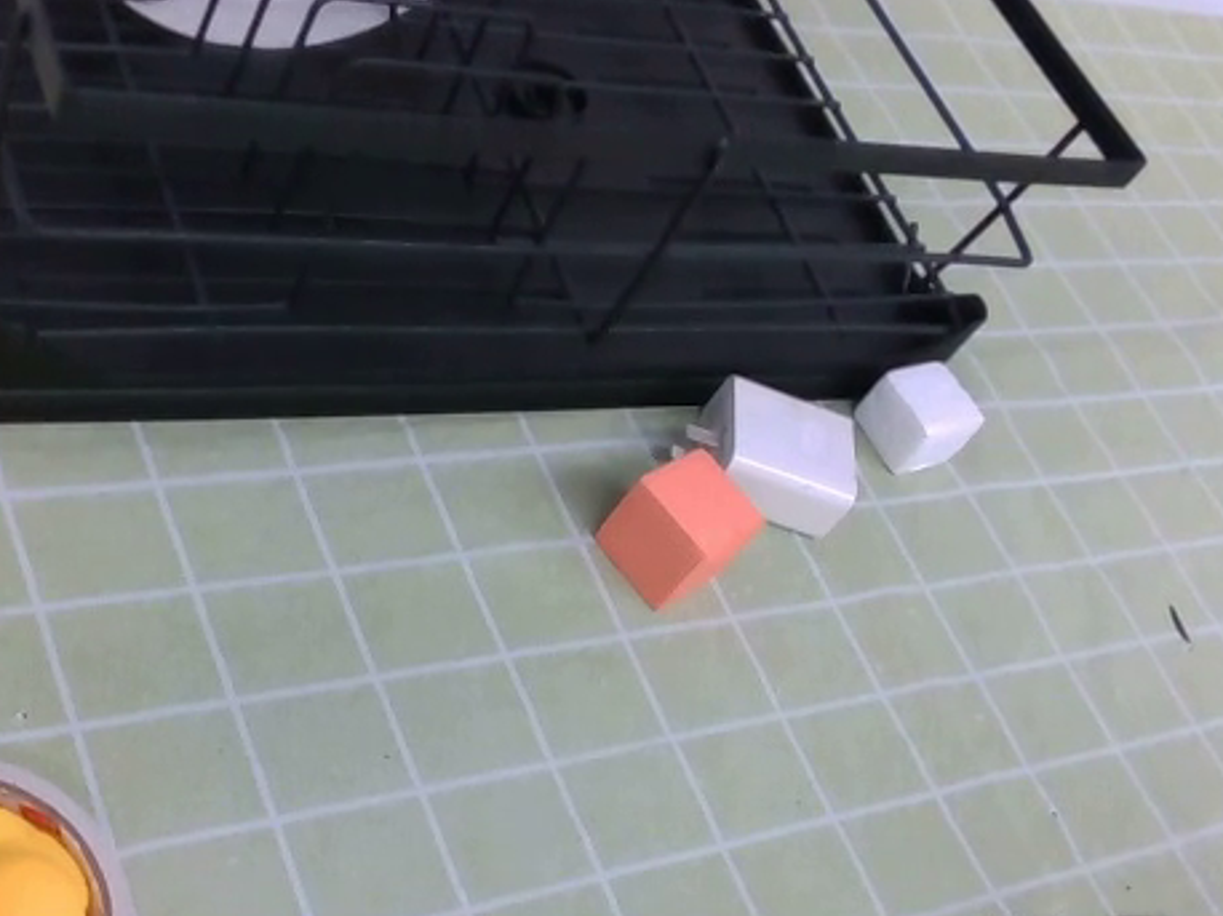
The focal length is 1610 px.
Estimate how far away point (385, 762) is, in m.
0.494
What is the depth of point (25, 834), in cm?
40.9
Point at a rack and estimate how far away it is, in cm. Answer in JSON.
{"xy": [588, 188], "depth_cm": 67.4}
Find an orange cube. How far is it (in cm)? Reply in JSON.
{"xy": [682, 522], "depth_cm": 54.8}
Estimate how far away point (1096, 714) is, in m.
0.634
